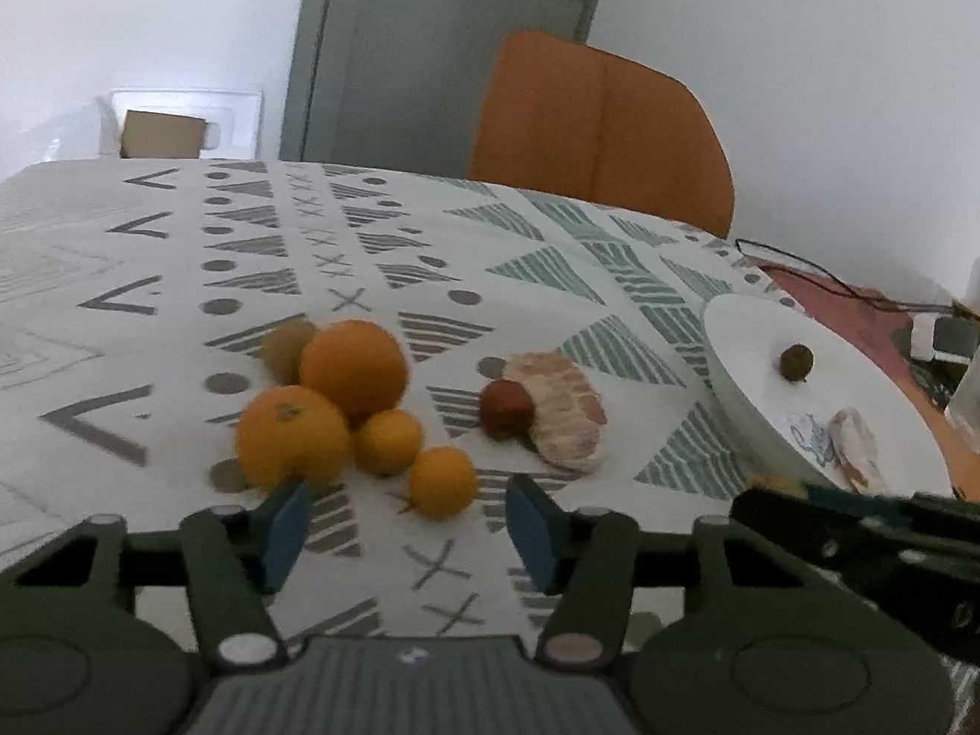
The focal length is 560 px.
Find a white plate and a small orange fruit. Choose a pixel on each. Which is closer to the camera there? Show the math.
White plate: pixel (847, 383), depth ≈ 30.6 cm
Small orange fruit: pixel (290, 430), depth ≈ 17.1 cm
Compare the depths: 17.1 < 30.6
Closer: small orange fruit
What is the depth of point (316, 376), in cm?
19.9
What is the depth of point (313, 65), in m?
1.413
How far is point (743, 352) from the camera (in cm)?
30.9
